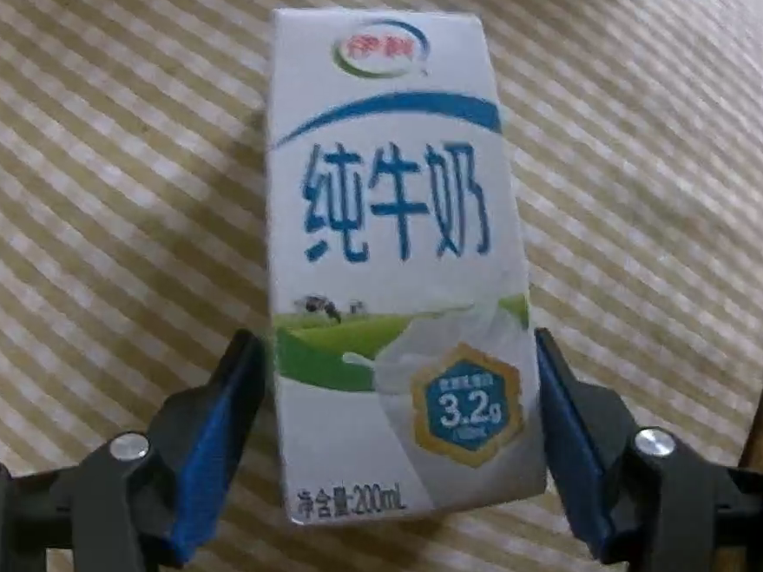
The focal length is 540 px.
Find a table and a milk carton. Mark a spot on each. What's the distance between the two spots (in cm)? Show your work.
Table: pixel (9, 49), depth ≈ 13.4 cm
Milk carton: pixel (393, 259), depth ≈ 10.3 cm
Offset in the image plane ≈ 13.8 cm
Depth offset = 13.4 - 10.3 = 3.1 cm
Distance = sqrt(offset in the image plane^2 + depth offset^2) = sqrt(13.8^2 + 3.1^2) = 14.1 cm
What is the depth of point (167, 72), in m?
0.144
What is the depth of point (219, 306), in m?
0.130
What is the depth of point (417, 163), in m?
0.110
